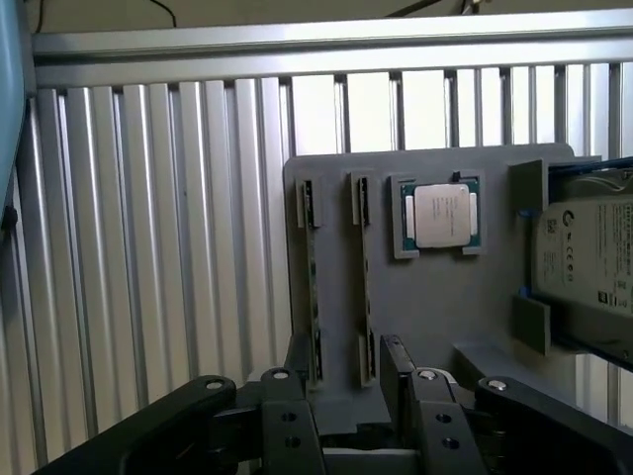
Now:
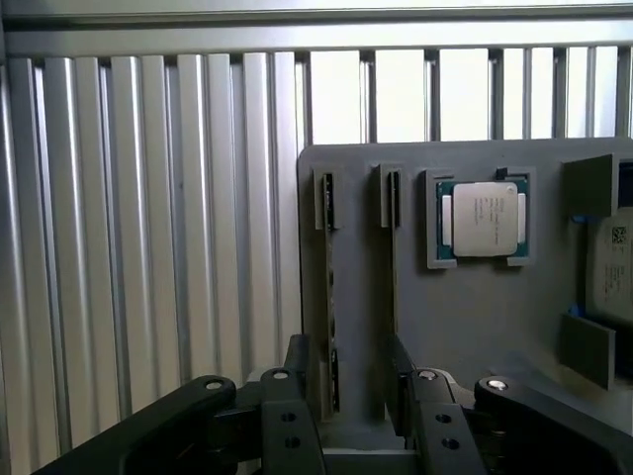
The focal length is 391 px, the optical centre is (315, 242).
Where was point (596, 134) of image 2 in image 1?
[539, 139]
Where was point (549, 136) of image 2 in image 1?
[498, 142]
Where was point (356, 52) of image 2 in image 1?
[331, 76]
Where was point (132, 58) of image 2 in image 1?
[140, 86]
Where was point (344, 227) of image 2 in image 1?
[324, 224]
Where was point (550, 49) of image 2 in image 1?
[497, 69]
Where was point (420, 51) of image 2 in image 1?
[386, 74]
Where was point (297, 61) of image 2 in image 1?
[281, 85]
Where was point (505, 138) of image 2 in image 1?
[460, 145]
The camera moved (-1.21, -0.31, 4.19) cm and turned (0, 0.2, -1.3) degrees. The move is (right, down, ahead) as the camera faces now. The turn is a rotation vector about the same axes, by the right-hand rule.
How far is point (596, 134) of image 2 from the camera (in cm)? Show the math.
Same point in image 1: (539, 139)
Lens distortion: small
Corrected for the turn = (539, 139) rotated by (0, -0.2, 1.3) degrees = (539, 144)
Parallax in x = 539 - 596 = -57 px
Pixels from centre = 539 - 315 = 224 px
Depth = (focal length * move right - pixels from centre * move ahead) / parallax = (391 * (-1.21) - 224 * 4.19) / (-57) = (-473.11 - 938.56) / (-57) = -1411.67 / (-57) = 24.8 cm
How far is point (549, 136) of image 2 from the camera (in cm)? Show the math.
Same point in image 1: (498, 142)
Lens distortion: small
Corrected for the turn = (498, 142) rotated by (0, -0.2, 1.3) degrees = (499, 146)
Parallax in x = 499 - 549 = -50 px
Pixels from centre = 499 - 315 = 184 px
Depth = (focal length * move right - pixels from centre * move ahead) / parallax = (391 * (-1.21) - 184 * 4.19) / (-50) = (-473.11 - 770.96) / (-50) = -1244.07 / (-50) = 24.9 cm
